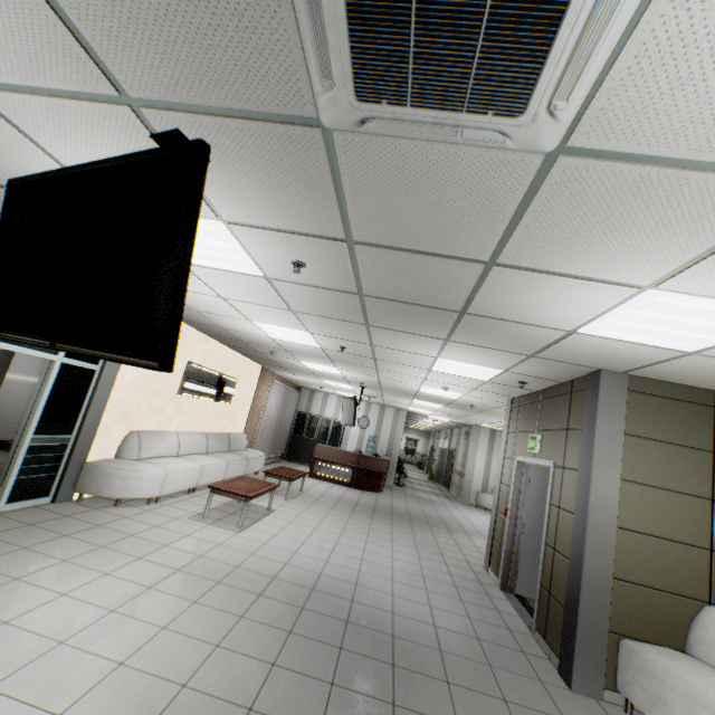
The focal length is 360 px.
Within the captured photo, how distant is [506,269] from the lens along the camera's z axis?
2.49 m

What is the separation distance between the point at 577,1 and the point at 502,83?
0.89 ft

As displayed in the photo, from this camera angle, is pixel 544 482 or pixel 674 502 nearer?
pixel 674 502

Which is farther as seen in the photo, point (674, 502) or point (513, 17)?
point (674, 502)

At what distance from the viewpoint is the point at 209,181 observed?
7.43ft

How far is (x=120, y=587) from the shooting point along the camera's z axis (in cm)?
352

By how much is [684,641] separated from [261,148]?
18.5ft

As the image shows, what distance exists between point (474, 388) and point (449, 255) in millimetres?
5152

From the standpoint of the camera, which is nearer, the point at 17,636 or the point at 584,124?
the point at 584,124

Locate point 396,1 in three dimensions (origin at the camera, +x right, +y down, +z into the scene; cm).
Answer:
(11, -105, 106)

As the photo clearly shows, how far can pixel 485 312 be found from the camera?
3299 mm

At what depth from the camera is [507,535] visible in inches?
237

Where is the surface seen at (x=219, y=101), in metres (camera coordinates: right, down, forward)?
(-0.63, -1.17, 1.63)

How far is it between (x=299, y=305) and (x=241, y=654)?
341 centimetres

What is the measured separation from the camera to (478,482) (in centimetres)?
1515

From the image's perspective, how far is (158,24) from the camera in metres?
1.35

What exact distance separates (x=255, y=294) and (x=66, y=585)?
11.2 feet

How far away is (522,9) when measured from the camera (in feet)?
3.32

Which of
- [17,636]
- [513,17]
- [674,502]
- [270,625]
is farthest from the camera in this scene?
[674,502]

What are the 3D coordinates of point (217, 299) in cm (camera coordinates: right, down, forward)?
(-195, -80, 498)

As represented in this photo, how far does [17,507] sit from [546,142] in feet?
22.4

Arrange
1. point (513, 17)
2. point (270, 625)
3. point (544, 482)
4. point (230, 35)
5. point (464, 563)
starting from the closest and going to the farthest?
point (513, 17) < point (230, 35) < point (270, 625) < point (544, 482) < point (464, 563)

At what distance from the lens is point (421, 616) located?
4344 millimetres
